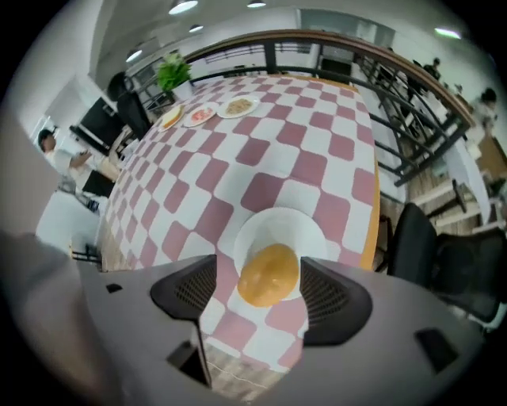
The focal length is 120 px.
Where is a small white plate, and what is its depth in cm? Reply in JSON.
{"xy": [279, 224], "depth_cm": 20.0}
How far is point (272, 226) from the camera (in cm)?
20.2
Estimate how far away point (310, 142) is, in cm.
25.6
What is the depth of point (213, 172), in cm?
27.4
